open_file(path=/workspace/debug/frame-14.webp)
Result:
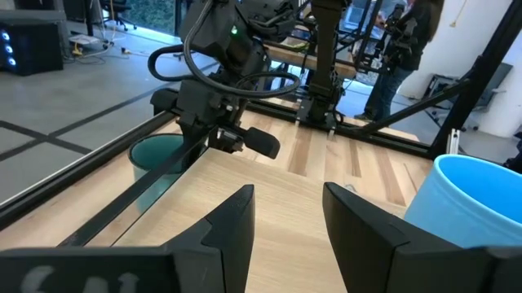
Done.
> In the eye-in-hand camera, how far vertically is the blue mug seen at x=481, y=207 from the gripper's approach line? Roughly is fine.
Down: 1 inch
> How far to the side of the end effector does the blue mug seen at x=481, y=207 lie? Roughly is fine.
Right: 4 inches
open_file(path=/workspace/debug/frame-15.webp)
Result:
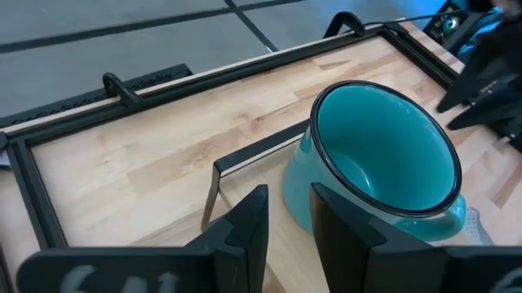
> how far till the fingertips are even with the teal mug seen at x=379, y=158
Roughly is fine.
5 inches
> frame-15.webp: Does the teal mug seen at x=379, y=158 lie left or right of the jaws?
Right
